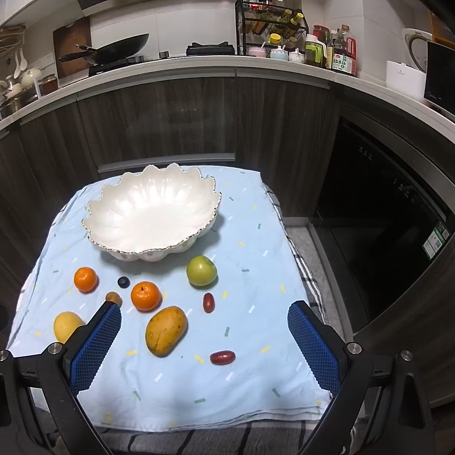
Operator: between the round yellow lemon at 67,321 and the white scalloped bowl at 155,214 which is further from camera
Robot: white scalloped bowl
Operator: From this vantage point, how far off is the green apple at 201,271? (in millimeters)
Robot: 326
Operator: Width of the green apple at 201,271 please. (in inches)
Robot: 1.8
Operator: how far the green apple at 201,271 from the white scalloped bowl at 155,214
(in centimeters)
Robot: 21.2
